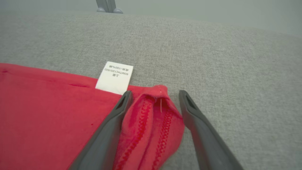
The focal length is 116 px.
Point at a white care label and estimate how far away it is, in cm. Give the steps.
Pixel: (115, 77)
Edge pixels: (100, 73), (129, 81)
Apparent span = √((129 - 100)² + (81 - 73)²) = 30 px
Actual span ≈ 2.8 cm
Depth = focal length × actual span / apparent span = 116 × 2.8 / 30 = 10.8 cm
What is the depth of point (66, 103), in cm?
9.6
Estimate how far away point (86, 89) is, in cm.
10.3
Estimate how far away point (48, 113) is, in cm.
9.0
